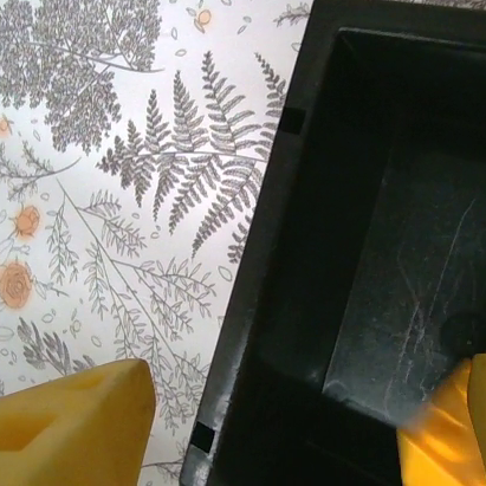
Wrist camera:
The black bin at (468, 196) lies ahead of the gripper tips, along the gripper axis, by 89 mm.
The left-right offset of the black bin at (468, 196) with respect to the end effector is 62 mm to the right.
